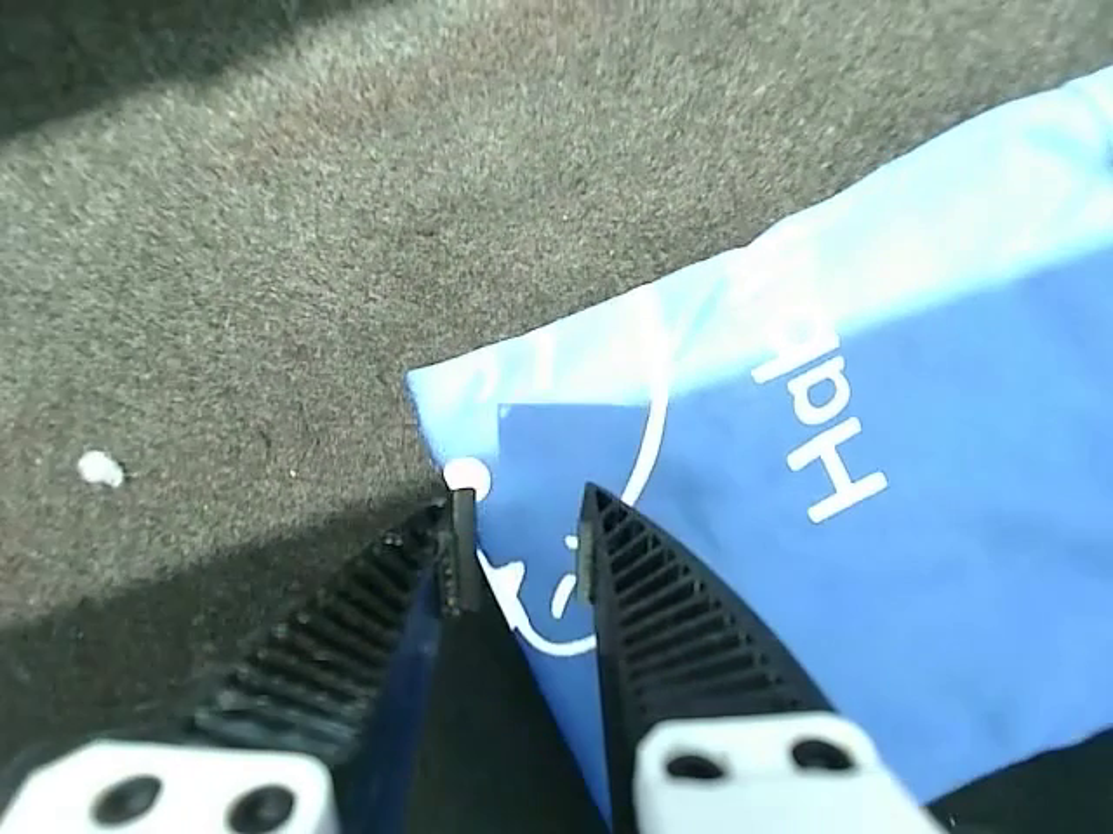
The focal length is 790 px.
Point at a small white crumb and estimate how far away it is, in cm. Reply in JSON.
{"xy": [101, 466], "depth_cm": 19.1}
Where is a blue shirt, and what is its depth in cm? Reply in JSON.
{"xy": [833, 348], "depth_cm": 18.0}
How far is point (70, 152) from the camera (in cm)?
17.6
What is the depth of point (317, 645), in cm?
9.6
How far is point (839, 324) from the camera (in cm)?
18.0
